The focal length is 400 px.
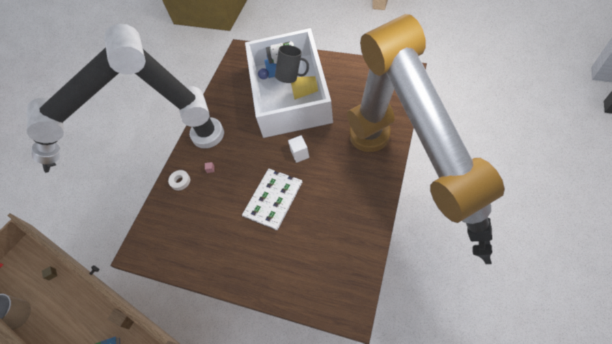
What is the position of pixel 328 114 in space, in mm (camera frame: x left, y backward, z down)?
(-81, -1400, -204)

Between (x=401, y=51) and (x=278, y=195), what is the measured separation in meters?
0.61

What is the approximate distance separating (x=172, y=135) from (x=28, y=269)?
110.7 centimetres

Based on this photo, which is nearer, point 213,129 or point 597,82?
point 213,129

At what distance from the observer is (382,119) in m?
1.26

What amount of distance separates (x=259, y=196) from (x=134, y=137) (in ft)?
4.48

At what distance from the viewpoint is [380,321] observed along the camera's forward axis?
166.8cm

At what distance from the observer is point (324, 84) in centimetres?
138.5

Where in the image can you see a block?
(298, 149)

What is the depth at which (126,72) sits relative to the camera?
108.5 centimetres

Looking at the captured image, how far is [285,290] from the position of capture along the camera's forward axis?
1.16 metres

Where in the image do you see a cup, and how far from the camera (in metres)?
(304, 87), 1.458 metres

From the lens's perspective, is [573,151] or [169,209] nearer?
[169,209]

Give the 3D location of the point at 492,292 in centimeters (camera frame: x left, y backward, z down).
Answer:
(-78.9, -167.5, 50.9)

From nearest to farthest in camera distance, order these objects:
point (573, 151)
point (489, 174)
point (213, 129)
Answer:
point (489, 174)
point (213, 129)
point (573, 151)

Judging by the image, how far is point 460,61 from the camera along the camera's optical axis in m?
2.35

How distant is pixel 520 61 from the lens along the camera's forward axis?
2295mm

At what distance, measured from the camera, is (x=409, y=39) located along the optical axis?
91.4 cm

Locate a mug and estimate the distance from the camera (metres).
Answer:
[289, 64], 1.380 metres

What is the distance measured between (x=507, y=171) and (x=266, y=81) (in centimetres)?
125.7
